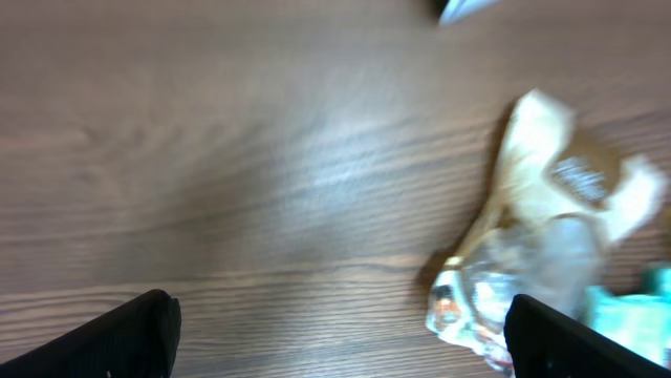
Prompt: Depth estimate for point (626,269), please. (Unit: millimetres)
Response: 336

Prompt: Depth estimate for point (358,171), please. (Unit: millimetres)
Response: 296

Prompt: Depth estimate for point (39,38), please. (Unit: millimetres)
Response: 260

